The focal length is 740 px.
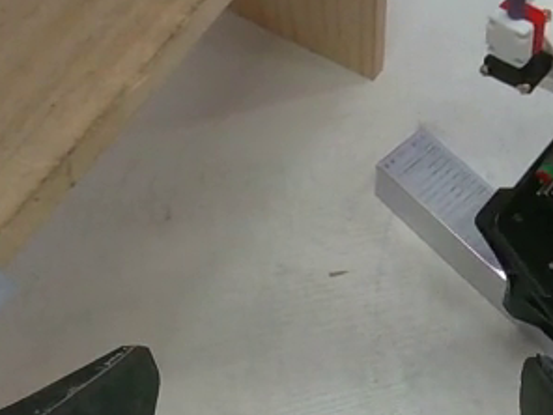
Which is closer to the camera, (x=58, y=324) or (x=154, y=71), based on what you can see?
(x=154, y=71)

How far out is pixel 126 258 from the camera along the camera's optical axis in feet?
1.665

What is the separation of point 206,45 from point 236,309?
0.218m

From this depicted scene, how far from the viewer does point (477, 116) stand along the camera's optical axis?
53.3 cm

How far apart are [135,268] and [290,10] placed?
0.702 feet

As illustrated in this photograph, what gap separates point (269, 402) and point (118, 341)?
0.351 feet

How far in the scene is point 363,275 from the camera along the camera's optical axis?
19.03 inches

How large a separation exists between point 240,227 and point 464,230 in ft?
0.502

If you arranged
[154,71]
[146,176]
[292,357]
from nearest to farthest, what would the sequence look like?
[154,71] → [292,357] → [146,176]

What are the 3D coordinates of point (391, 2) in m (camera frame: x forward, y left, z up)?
(0.590, -0.091, 0.160)

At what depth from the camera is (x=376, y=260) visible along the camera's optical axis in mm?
487

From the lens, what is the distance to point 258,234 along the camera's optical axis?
505 mm

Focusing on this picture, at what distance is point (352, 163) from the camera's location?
0.525 meters

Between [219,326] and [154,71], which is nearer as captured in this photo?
[154,71]

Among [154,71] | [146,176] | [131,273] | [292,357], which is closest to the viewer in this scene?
[154,71]

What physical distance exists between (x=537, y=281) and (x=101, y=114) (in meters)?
0.197

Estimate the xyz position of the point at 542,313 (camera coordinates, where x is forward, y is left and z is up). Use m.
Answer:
(0.375, -0.141, -0.056)

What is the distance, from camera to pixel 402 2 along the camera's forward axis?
588 mm

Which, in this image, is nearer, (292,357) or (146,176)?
(292,357)

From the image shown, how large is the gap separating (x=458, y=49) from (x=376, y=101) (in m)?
0.079

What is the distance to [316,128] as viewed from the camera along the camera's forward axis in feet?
1.776

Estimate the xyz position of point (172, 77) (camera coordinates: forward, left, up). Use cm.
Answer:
(57.6, 7.6, 9.6)

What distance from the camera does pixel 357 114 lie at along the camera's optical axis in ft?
1.782
